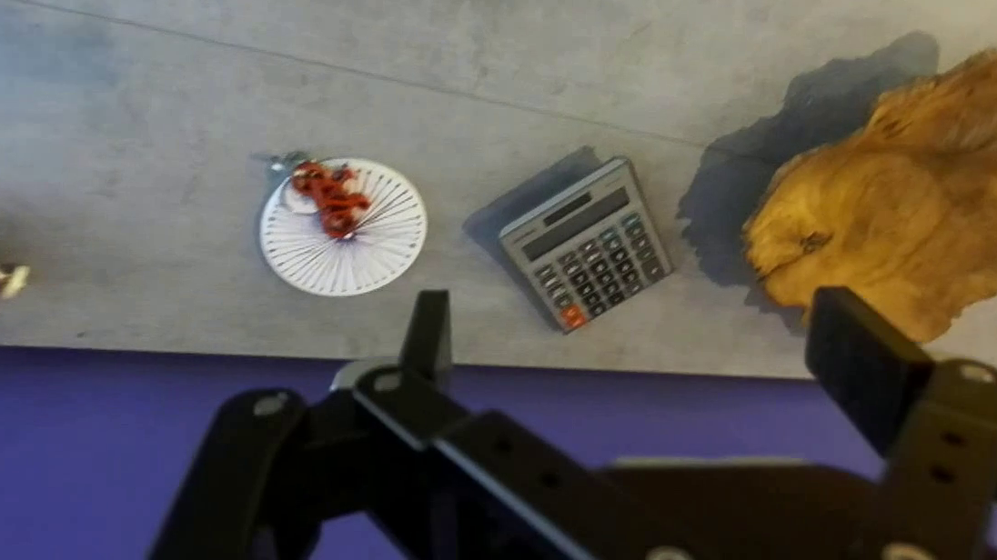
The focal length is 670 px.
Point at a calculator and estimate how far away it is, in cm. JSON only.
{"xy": [590, 247], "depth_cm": 48.5}
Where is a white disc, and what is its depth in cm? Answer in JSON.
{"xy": [371, 256], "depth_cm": 44.8}
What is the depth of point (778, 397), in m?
0.671
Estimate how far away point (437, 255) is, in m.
0.473
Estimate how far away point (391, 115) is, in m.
0.403
